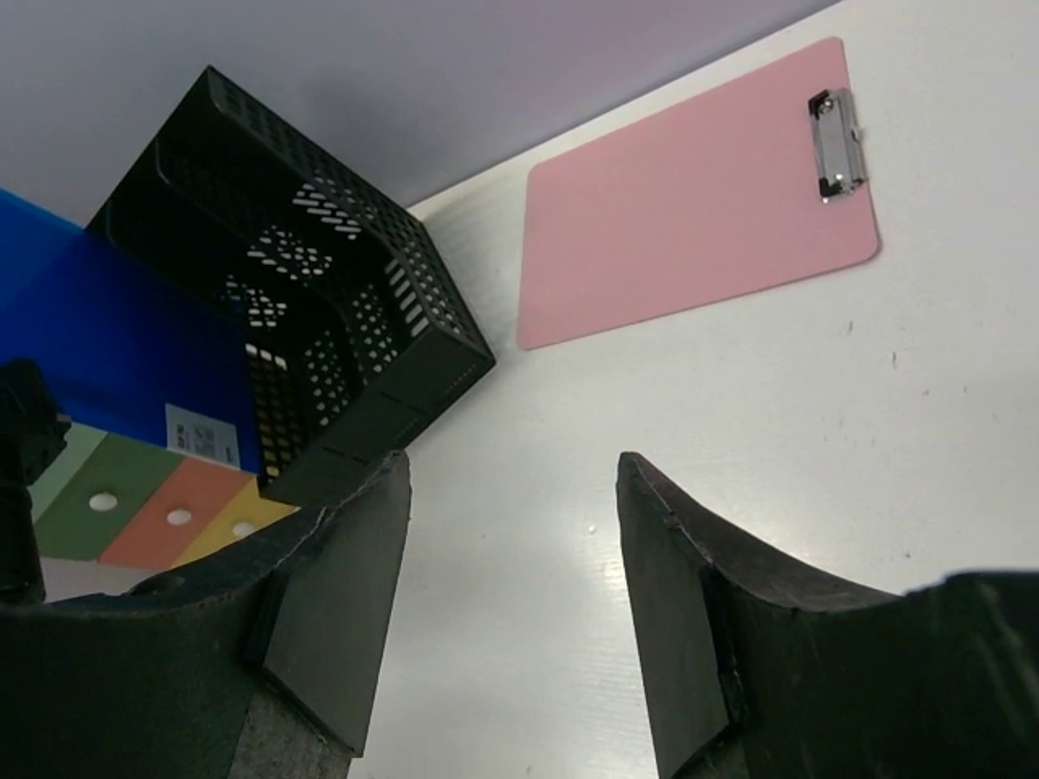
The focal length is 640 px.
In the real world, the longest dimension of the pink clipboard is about 304 millimetres.
